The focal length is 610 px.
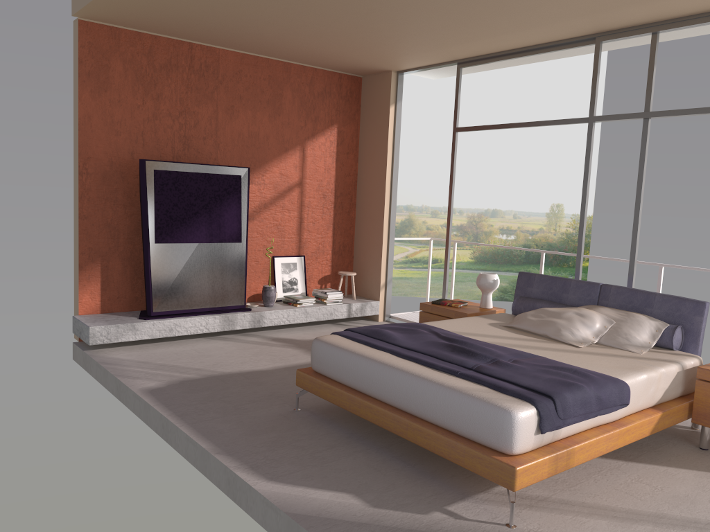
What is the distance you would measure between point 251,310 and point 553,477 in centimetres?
404

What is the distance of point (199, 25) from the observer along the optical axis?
5929 mm

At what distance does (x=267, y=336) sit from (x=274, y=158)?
7.02 ft

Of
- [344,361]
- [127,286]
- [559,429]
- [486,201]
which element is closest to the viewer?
[559,429]

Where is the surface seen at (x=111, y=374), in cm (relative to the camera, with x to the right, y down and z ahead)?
(-205, 92, 519)

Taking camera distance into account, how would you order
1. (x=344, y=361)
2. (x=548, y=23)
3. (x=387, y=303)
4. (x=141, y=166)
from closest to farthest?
(x=344, y=361)
(x=548, y=23)
(x=141, y=166)
(x=387, y=303)

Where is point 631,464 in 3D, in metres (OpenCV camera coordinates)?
(1.74, 1.24, 3.85)

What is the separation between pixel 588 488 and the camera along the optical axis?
349 cm

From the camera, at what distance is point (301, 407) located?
15.1 feet

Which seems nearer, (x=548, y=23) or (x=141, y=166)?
(x=548, y=23)

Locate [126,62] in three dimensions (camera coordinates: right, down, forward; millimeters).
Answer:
(-2296, -2045, 6179)

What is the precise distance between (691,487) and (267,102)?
5698mm

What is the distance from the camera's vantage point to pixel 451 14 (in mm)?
5198

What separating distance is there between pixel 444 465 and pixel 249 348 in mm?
3057

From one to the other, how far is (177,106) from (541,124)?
149 inches

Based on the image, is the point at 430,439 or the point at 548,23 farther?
the point at 548,23

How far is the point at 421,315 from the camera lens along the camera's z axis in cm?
614

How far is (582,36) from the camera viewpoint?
223 inches

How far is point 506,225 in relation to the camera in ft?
80.7

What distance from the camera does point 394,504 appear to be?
3203 mm

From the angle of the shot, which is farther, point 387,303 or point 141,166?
point 387,303

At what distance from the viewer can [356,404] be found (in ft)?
13.0

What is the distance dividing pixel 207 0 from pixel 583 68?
865 inches
